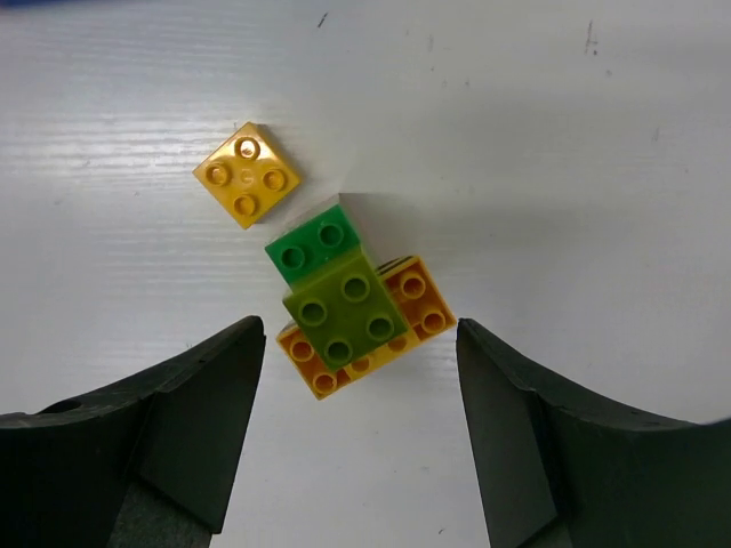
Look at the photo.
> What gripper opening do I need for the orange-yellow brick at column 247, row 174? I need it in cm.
Roughly 3.2 cm.
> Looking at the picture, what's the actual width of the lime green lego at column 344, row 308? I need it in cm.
Roughly 3.1 cm.
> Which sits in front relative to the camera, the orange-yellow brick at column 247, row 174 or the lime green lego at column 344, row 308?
The lime green lego.
